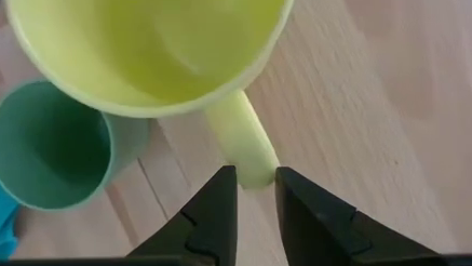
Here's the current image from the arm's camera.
[request] To tow the green cup seen at column 63, row 145 farther from the yellow mug seen at column 149, row 7, which way should the robot drag it, right or left?
[reply] left
[request] To remove the green cup seen at column 63, row 145 from the shot by discarding one half, right or left, which half goes?
[reply] left
